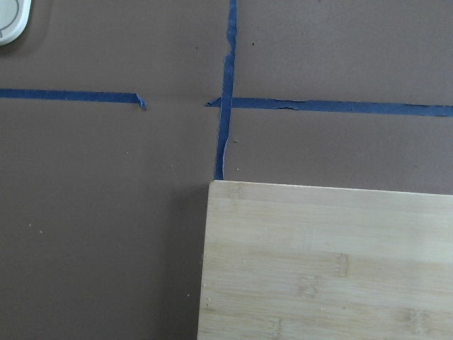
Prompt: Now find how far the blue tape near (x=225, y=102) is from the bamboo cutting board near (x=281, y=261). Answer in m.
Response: 0.155 m.

